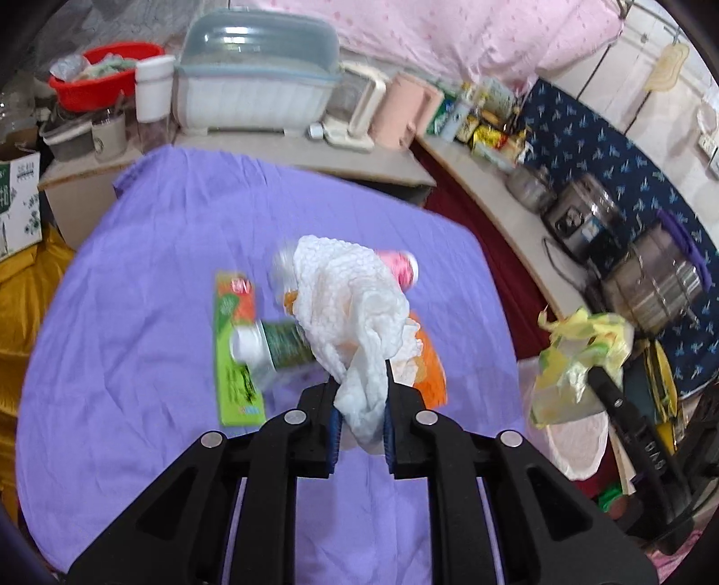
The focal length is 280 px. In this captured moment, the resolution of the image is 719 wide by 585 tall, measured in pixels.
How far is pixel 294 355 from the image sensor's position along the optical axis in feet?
0.658

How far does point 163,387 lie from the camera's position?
0.200 meters

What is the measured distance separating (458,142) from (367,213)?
0.765 m

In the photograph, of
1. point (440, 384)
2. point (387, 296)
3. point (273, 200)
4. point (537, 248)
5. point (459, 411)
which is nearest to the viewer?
point (387, 296)

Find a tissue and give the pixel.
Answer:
[355, 315]

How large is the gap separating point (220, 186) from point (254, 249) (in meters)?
0.141

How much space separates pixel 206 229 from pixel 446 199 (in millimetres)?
717

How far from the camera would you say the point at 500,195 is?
2.456 feet

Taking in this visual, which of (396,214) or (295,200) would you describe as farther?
(396,214)

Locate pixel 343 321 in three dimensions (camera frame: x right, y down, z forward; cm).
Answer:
(-0.7, 1.2, 11.6)

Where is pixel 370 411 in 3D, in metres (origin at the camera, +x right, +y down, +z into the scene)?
(0.004, 0.043, 0.093)

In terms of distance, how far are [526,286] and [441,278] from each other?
0.329 metres

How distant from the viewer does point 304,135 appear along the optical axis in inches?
24.57

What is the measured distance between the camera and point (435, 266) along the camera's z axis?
45.8 cm

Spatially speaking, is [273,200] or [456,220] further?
[456,220]

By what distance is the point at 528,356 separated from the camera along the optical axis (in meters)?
0.639

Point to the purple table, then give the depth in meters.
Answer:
(148, 252), 0.263 meters

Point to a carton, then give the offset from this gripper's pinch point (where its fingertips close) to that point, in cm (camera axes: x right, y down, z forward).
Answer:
(230, 389), offset (-10.9, 4.6, 7.3)

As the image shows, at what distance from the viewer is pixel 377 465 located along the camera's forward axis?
0.786ft

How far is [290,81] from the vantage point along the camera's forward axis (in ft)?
1.494
